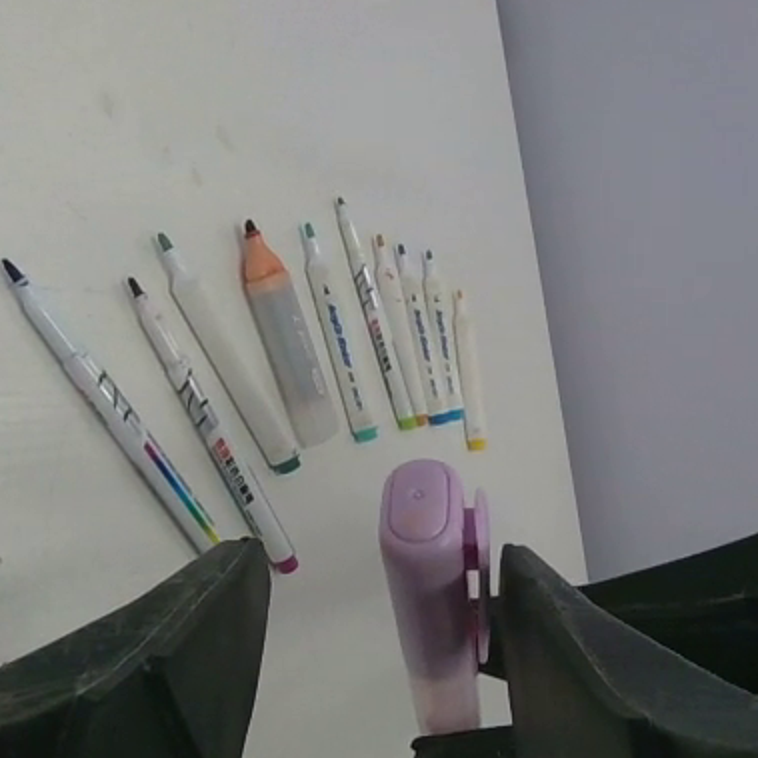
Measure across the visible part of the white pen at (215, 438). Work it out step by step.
Real size ≈ 13.2 cm
Endpoints: (128, 285), (291, 570)
Size in the image = √((291 - 128)² + (570 - 285)²) = 328 px
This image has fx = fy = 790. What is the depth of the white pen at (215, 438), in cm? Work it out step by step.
Distance = focal length × real size / size in the image = 790 × 13.2 / 328 = 31.8 cm
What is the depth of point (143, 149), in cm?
29.6
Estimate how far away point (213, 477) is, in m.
0.309
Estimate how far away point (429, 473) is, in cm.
13.6
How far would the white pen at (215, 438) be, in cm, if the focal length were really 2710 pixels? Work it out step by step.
Distance = focal length × real size / size in the image = 2710 × 13.2 / 328 = 109.1 cm
